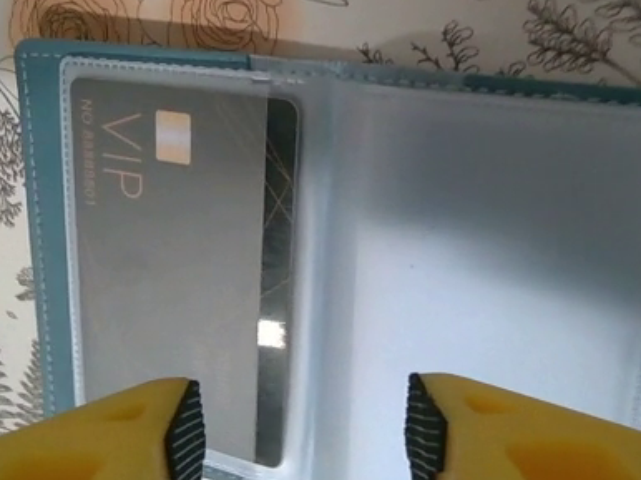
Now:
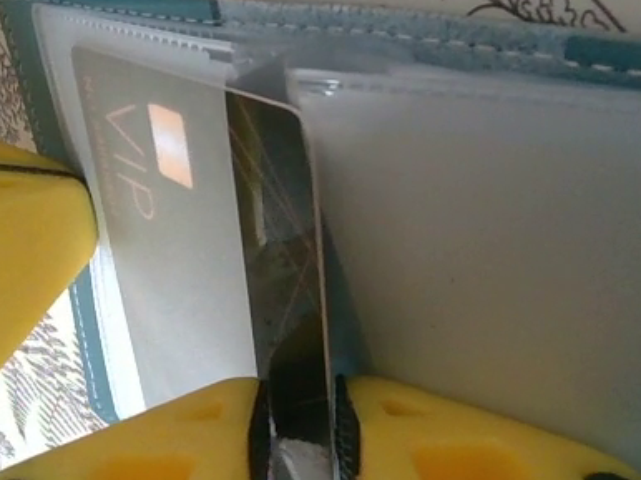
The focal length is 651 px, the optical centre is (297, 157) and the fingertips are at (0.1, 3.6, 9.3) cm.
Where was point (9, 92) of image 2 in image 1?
[15, 153]
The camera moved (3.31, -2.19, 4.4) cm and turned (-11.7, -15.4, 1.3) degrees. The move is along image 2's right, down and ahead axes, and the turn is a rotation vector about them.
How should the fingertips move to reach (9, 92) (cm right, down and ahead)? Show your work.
In image 1: (15, 153)
Lens distortion: small
With the camera's turn undone = (15, 153) rotated by (11.7, 15.4, -1.3) degrees = (201, 27)
Parallax in x = 201 − 9 = 192 px
Pixels from centre = 201 − 297 = -96 px
Depth = (focal length × move right − pixels from centre × move ahead) / parallax = (651 × 3.31 − (-96) × 4.4) / 192 = (2154.81 − (-422.4)) / 192 = 2577.21 / 192 = 13.4 cm
Right of the camera = (x − centre x) × depth / focal length = (9 − 297) × 13.4 / 651 = -5.9 cm
Down from the camera = (y − centre y) × depth / focal length = (92 − 157) × 13.4 / 651 = -1.3 cm
From the fingertips = (right, down, depth) − fingertips = (-5.9, -1.3, 13.4) − (0.1, 3.6, 9.3) = (-6.0, -4.9, 4.1) cm
If I closed now, would that point be between the fingertips? no
